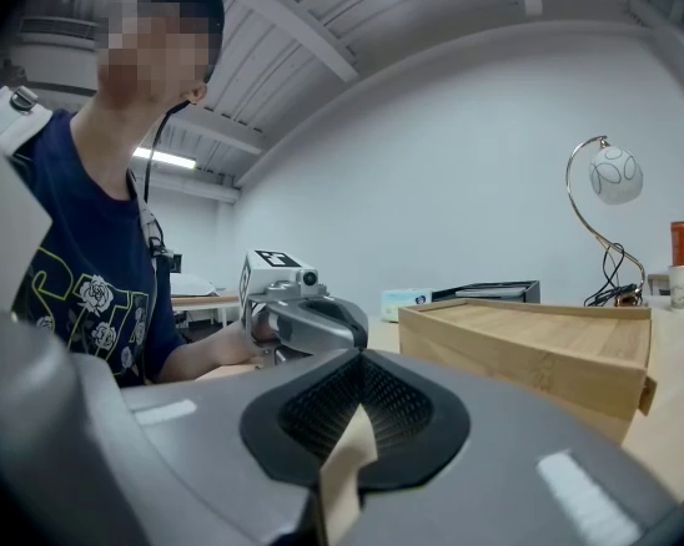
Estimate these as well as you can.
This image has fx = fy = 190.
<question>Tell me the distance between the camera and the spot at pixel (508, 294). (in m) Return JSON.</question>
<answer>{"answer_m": 0.28}</answer>
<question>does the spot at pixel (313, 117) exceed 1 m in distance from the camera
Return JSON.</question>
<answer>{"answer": true}</answer>
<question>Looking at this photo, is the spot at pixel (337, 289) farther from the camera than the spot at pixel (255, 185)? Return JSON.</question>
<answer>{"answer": false}</answer>
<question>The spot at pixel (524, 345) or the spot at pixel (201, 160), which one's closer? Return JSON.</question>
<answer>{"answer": "spot at pixel (524, 345)"}</answer>
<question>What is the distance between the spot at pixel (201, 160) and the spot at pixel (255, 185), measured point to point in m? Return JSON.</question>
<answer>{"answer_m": 1.30}</answer>
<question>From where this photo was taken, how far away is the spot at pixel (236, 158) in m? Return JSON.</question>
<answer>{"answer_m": 2.54}</answer>
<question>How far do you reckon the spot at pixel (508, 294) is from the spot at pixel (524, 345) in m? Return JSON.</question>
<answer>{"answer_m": 0.30}</answer>
